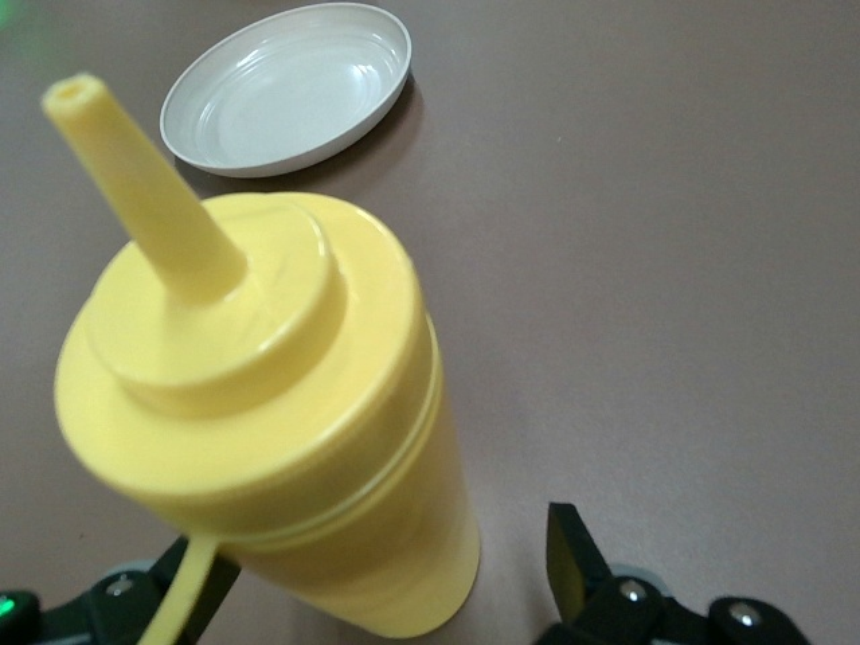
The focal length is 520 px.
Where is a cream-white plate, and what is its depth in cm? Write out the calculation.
Location: (303, 81)
Edges: (164, 141), (410, 43)
Span in the image = sqrt((410 - 164)^2 + (141 - 43)^2) = 265 px
Real span: about 19.7 cm
Distance from the camera = focal length * real span / span in the image = 520 * 19.7 / 265 = 38.7 cm
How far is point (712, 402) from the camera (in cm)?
22.4
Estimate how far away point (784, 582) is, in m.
0.186
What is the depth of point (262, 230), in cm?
8.9
